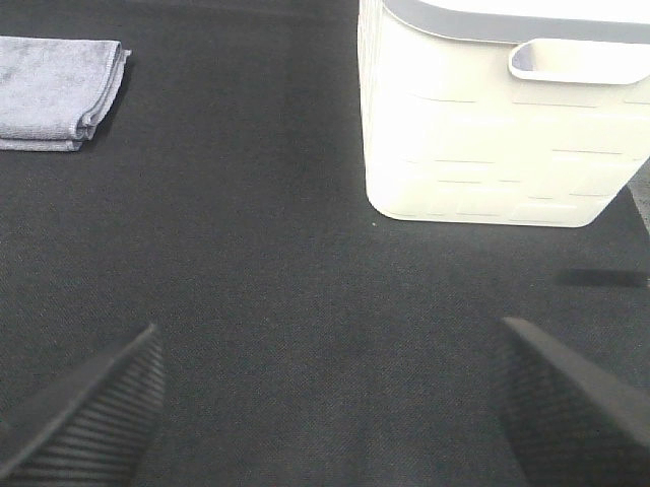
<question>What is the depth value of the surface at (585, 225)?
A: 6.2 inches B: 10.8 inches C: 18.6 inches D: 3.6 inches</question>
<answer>C</answer>
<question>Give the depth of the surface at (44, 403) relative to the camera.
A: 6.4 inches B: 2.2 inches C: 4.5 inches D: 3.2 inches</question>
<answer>D</answer>
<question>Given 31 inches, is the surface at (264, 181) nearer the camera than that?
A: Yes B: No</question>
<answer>A</answer>
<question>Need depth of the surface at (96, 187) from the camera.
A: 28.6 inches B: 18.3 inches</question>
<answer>B</answer>
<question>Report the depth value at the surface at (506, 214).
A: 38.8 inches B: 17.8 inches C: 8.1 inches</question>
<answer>B</answer>
